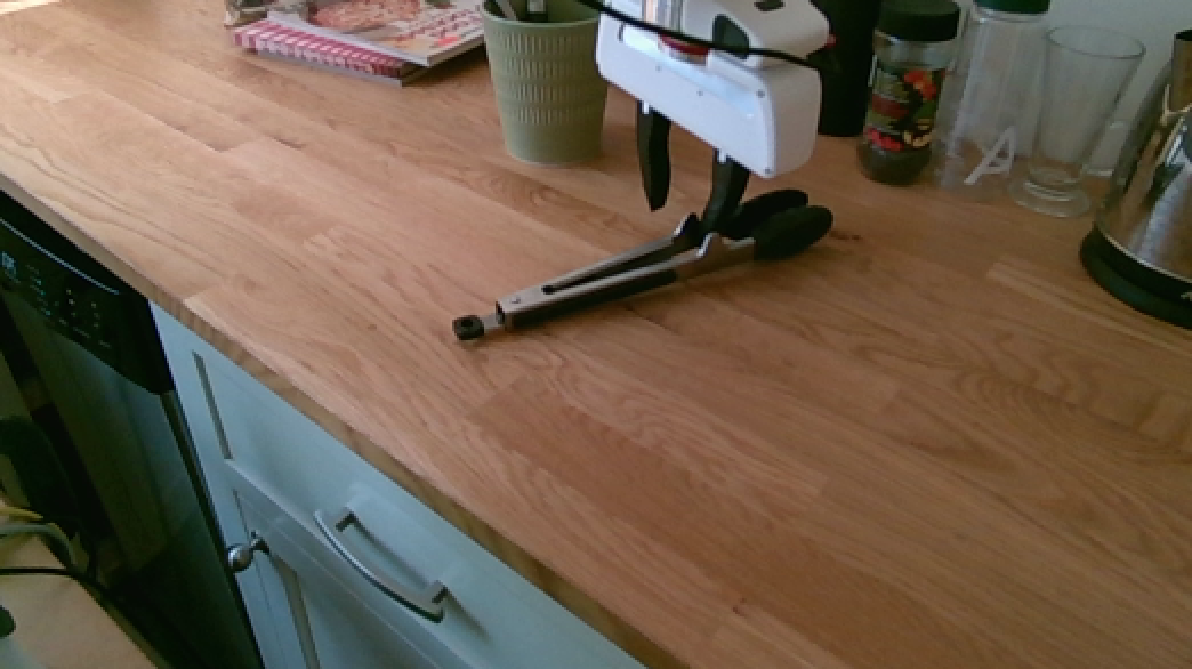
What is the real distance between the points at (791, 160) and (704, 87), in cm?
8.0
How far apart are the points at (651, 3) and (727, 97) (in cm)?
8.0
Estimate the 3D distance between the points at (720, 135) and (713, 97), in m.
0.027
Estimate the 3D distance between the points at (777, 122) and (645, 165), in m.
0.171
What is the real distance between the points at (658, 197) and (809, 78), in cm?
20.0
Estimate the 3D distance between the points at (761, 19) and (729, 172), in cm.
12.0
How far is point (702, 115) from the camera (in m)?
0.631
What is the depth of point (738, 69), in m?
0.573
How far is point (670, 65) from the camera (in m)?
0.645
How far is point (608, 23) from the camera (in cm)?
68.7
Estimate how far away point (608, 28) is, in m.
0.689
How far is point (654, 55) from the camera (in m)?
0.657
